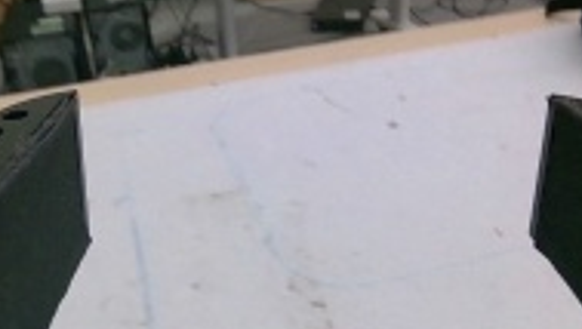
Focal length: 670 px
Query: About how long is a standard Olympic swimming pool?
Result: A standard Olympic swimming pool is 50 metres long.
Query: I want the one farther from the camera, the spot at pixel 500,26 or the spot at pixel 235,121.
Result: The spot at pixel 500,26
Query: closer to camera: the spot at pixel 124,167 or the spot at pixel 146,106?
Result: The spot at pixel 124,167
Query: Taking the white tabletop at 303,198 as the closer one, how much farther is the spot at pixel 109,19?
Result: Around 132.0 cm
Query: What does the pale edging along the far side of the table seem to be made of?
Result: Light-coloured wood
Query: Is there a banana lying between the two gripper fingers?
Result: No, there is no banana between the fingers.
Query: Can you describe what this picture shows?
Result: Two dark gripper fingers reach in from the left and right over a white surface with faint blue lines and smudges, with cables and dark equipment blurred in the background.
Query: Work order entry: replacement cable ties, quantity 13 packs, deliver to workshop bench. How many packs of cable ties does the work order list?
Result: The work order lists 13 packs of cable ties.
